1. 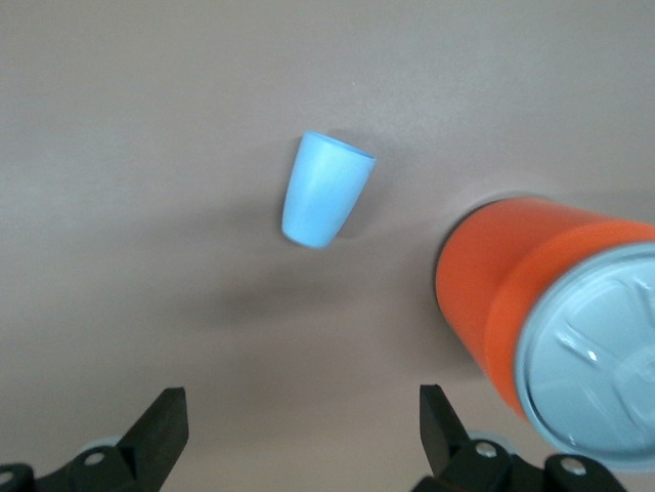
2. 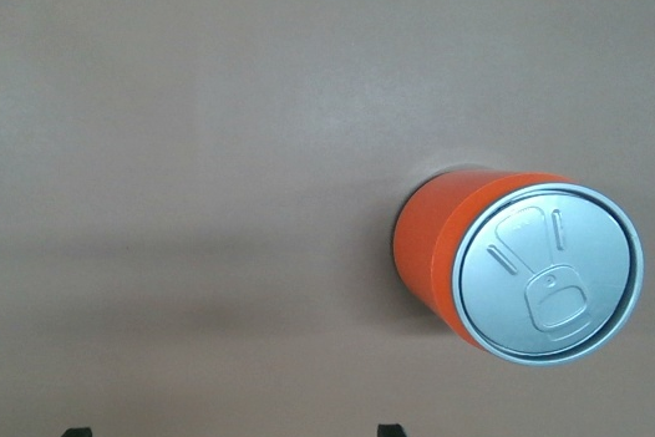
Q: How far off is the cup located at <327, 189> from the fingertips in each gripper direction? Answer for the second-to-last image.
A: 0.010 m right, 0.089 m up and 0.228 m forward.
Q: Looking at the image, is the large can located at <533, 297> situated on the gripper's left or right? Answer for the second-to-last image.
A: My answer: right.
